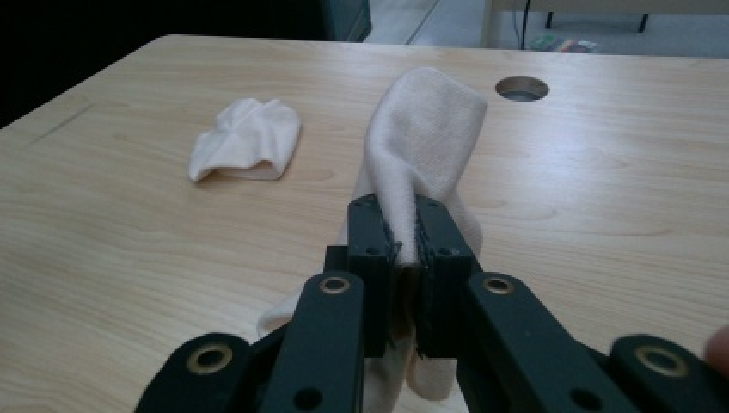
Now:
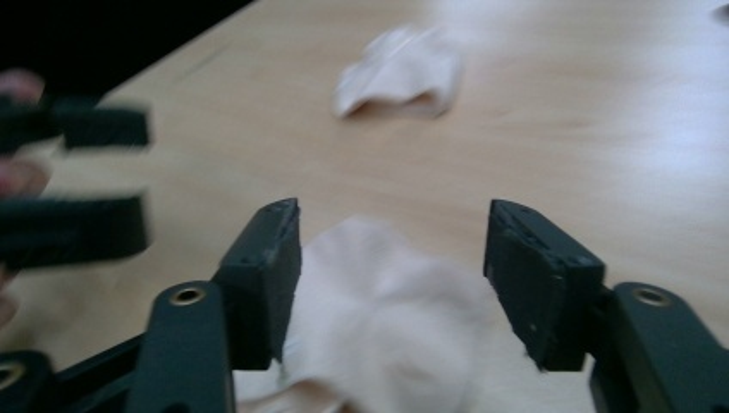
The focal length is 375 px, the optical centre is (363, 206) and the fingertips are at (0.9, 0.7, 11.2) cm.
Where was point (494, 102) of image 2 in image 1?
[324, 164]
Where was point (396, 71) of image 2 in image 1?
[239, 141]
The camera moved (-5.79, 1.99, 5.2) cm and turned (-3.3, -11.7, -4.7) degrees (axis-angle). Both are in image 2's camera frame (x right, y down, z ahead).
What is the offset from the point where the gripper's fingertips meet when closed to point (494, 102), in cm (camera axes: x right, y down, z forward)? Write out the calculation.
In image 1: (324, 164)
Lens distortion: small
Corrected for the turn = (324, 164) rotated by (3.3, 11.7, 4.7) degrees = (405, 142)
Disparity in x = 405 − 494 = -89 px
Pixels from centre = 405 − 363 = 42 px
Depth = (focal length × move right − pixels from centre × move ahead) / disparity = (375 × (-5.79) − 42 × 5.2) / (-89) = (-2171.25 − 218.4) / (-89) = -2389.65 / (-89) = 26.9 cm
Right of the camera = (x − centre x) × depth / focal length = (494 − 363) × 26.9 / 375 = 9.4 cm
Down from the camera = (y − centre y) × depth / focal length = (102 − 206) × 26.9 / 375 = -7.5 cm
Offset = (right, down, depth) − fingertips = (9.4, -7.5, 26.9) − (0.9, 0.7, 11.2) = (8.5, -8.2, 15.7) cm
Between the fingers? no
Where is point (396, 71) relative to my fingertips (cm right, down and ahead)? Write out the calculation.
In image 1: (239, 141)
Lens distortion: small
Corrected for the turn = (239, 141) rotated by (3.3, 11.7, 4.7) degrees = (325, 115)
Disparity in x = 325 − 396 = -71 px
Pixels from centre = 325 − 363 = -38 px
Depth = (focal length × move right − pixels from centre × move ahead) / disparity = (375 × (-5.79) − (-38) × 5.2) / (-71) = (-2171.25 − (-197.6)) / (-71) = -1973.65 / (-71) = 27.8 cm
Right of the camera = (x − centre x) × depth / focal length = (396 − 363) × 27.8 / 375 = 2.4 cm
Down from the camera = (y − centre y) × depth / focal length = (71 − 206) × 27.8 / 375 = -10.0 cm
Offset = (right, down, depth) − fingertips = (2.4, -10.0, 27.8) − (0.9, 0.7, 11.2) = (1.5, -10.7, 16.6) cm
Between the fingers? no
